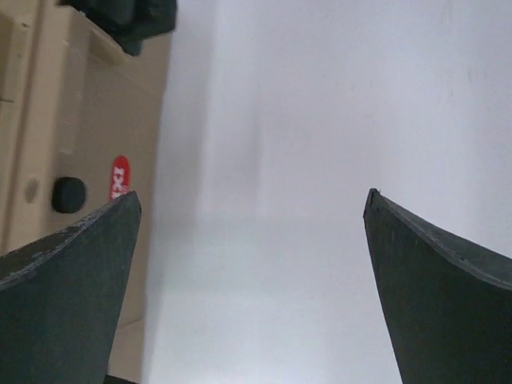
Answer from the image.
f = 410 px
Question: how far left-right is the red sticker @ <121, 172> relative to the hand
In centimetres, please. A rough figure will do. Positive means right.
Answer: -10

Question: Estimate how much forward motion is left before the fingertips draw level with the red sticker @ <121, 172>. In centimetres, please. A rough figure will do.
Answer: 11

